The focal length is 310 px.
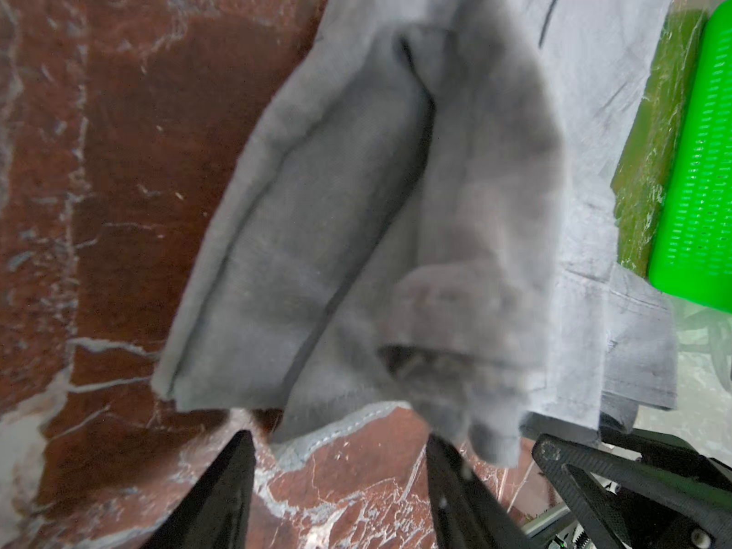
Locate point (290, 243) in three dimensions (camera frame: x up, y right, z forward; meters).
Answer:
(0.009, -0.024, 0.095)

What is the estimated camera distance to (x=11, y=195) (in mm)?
60

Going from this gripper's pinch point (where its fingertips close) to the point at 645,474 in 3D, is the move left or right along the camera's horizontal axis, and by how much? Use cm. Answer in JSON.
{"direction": "right", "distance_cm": 14.1}

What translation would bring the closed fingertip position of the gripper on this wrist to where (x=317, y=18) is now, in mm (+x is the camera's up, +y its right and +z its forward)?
(125, -7, 0)

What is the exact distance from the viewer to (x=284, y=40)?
90mm

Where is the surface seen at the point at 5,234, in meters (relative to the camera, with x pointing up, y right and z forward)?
(0.008, -0.079, 0.061)

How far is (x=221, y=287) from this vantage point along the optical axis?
8.6 cm

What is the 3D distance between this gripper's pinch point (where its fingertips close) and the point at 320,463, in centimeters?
4.8

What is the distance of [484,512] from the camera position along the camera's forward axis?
0.213 feet

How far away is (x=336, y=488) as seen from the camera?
0.141m

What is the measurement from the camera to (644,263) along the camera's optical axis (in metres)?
0.422

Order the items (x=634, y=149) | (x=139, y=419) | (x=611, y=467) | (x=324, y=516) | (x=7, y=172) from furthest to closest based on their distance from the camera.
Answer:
(x=634, y=149) → (x=611, y=467) → (x=324, y=516) → (x=139, y=419) → (x=7, y=172)

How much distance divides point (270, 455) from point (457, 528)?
72 millimetres

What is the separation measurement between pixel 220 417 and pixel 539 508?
1.265 ft

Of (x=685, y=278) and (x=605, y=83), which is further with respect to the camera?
(x=685, y=278)

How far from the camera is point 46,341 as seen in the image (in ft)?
0.223

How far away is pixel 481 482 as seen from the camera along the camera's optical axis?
0.074m

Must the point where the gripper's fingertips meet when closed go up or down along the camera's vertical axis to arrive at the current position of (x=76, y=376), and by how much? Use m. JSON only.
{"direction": "up", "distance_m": 0.026}

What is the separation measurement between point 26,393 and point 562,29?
0.714 ft

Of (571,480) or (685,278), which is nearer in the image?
(571,480)

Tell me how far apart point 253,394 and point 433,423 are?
0.057m

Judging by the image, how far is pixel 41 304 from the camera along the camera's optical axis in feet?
0.218

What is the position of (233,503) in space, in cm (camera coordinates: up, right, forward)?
(-5.4, -3.4, 7.5)

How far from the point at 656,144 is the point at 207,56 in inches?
17.77

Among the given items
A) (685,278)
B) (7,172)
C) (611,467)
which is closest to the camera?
(7,172)

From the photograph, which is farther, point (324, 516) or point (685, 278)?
point (685, 278)
